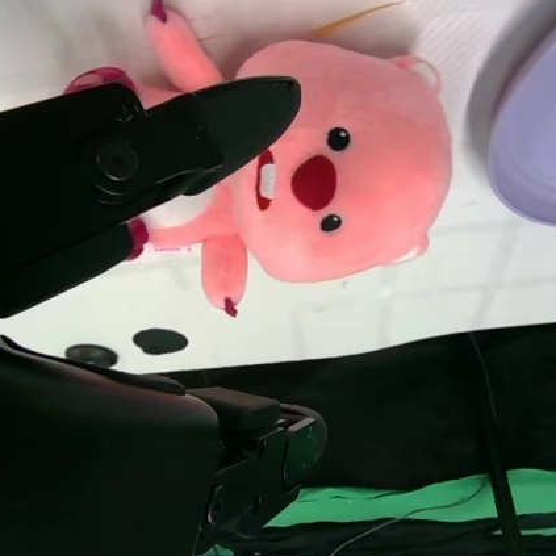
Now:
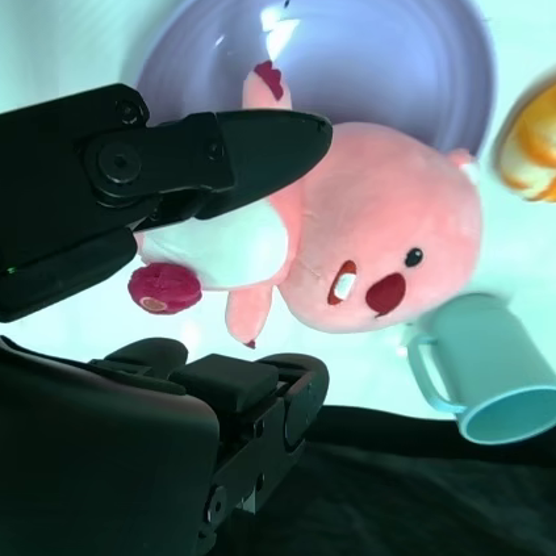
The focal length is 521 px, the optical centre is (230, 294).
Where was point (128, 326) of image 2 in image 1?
[437, 273]
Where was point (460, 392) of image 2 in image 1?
out of view
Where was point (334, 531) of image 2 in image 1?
out of view
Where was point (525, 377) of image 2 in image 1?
out of view
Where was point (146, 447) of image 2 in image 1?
on the gripper
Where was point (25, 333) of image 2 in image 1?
[344, 291]
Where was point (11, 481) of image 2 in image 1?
on the gripper
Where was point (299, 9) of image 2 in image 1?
out of view
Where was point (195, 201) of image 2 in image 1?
on the gripper
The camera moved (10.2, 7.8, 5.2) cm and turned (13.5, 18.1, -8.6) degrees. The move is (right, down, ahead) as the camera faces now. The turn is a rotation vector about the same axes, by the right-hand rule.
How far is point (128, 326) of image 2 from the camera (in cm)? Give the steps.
In image 1: (437, 273)
Lens distortion: small
Without the rotation = (437, 273) rotated by (-13.5, -18.1, 8.6) degrees = (257, 413)
Parallax in x = 257 - 128 = 129 px
Pixels from centre = 257 - 230 = 27 px
Depth = (focal length × move right - pixels from centre × move ahead) / parallax = (521 × 10.2 - 27 × 5.2) / 129 = (5314.2 - 140.4) / 129 = 5173.8 / 129 = 40.1 cm
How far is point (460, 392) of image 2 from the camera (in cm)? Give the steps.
In image 1: out of view, so can't triangulate
Estimated depth ≈ 36.0 cm
